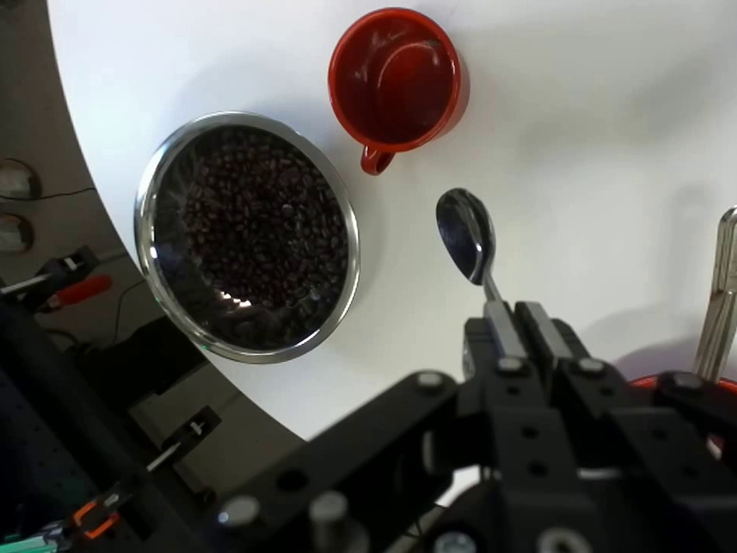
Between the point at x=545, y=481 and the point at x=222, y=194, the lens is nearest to the point at x=545, y=481.
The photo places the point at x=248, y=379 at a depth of 582 millimetres.
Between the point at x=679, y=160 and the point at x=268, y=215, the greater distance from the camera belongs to the point at x=268, y=215.
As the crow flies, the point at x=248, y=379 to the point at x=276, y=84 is 288 millimetres.
